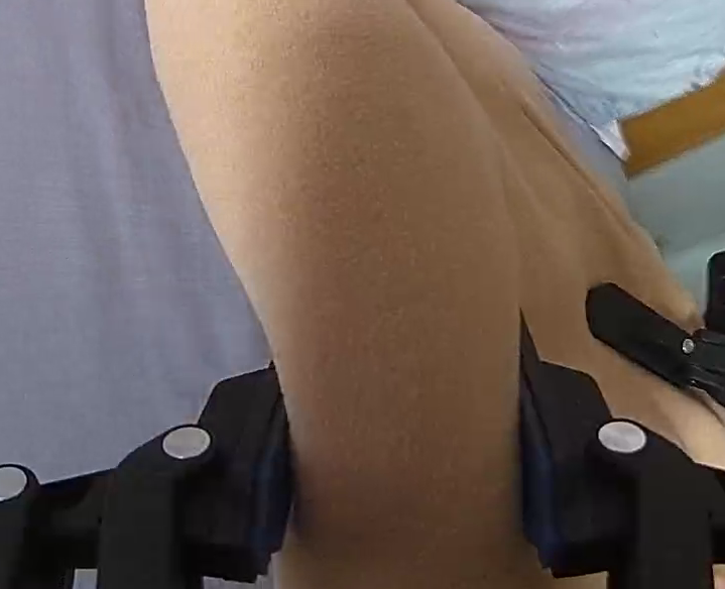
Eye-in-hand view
### From the camera's point of view, is point (38, 381) or point (160, 410) farther away?
Point (160, 410)

### What is the distance between the camera and point (652, 18)?
437 mm

### How long would a straight line from point (38, 381) to point (638, 273) be?
204 mm

### In terms of distance to the camera, which is greater: point (143, 243) or point (628, 87)?
Point (628, 87)

